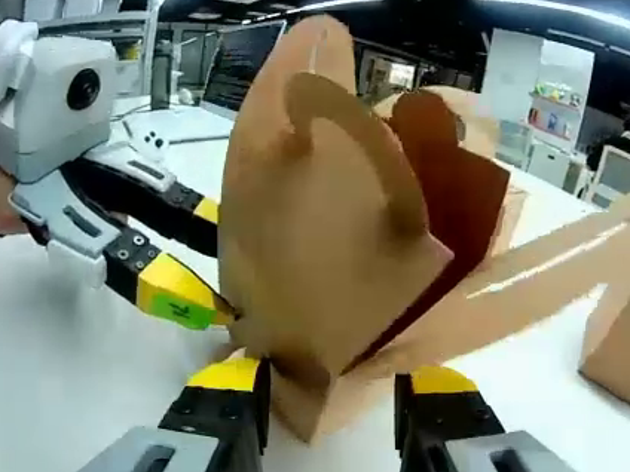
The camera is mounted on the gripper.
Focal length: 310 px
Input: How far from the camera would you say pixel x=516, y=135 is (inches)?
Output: 98.8 in
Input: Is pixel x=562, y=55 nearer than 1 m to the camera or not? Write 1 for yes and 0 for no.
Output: 0
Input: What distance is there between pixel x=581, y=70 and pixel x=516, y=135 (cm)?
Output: 143.5 cm
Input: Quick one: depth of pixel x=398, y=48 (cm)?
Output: 459.9 cm
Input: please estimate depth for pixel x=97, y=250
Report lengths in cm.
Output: 11.4 cm
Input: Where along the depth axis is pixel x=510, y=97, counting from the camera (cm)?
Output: 392.6 cm
